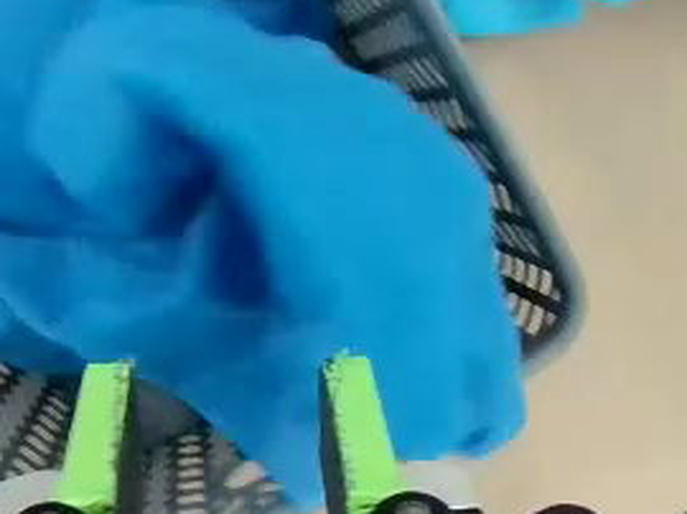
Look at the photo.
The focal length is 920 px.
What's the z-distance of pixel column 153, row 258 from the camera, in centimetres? roughly 29.4 centimetres
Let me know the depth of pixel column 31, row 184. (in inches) roughly 11.8 inches
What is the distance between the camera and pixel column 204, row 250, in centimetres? roughly 28.2 centimetres
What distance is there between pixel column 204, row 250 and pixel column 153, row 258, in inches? roughly 0.9 inches
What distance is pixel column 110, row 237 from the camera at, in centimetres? roughly 30.1 centimetres
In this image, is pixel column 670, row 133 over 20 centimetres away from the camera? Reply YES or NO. YES
